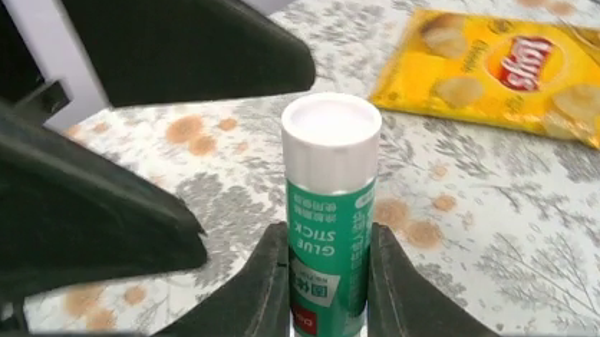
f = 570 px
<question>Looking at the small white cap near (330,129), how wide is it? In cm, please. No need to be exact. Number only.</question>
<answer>2</answer>
